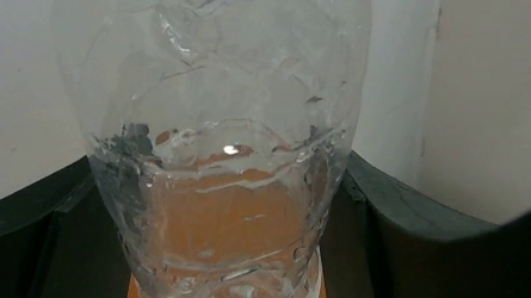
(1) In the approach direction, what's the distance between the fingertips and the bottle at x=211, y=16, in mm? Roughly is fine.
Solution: 194
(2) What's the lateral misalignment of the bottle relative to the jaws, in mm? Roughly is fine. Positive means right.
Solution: -19
